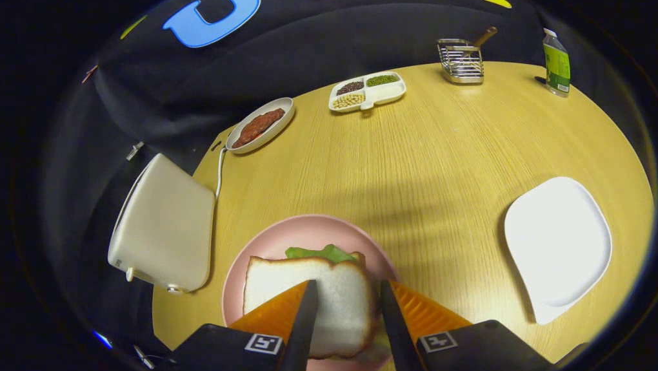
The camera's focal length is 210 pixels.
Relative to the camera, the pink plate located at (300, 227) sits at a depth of 0.231m.
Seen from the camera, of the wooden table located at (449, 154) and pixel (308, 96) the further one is pixel (308, 96).
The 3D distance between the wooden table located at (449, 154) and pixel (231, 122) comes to 0.732m.
